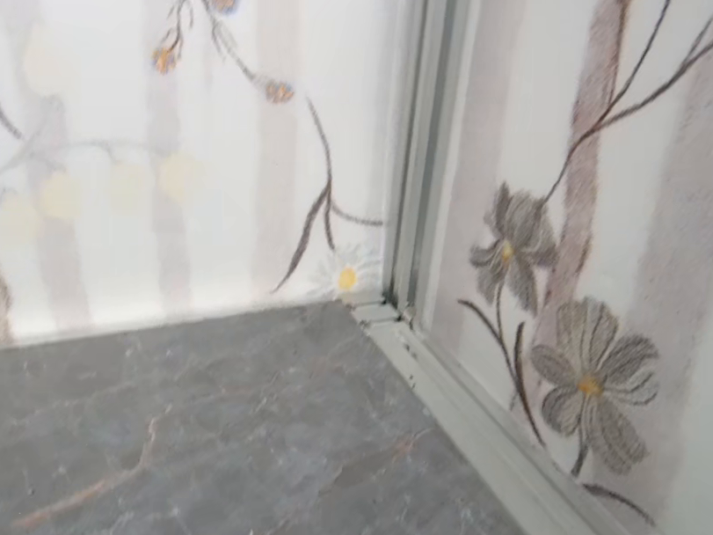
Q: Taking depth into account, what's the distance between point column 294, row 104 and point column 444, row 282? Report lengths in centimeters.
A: ~20.3 centimeters
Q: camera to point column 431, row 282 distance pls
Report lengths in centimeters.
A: ~58.7 centimeters
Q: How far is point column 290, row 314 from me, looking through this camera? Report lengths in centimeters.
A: ~51.8 centimeters
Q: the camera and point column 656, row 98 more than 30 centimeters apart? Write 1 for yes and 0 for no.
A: 1
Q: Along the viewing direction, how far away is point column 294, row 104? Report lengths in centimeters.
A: ~51.8 centimeters
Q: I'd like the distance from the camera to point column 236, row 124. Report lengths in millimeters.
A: ~502 millimeters
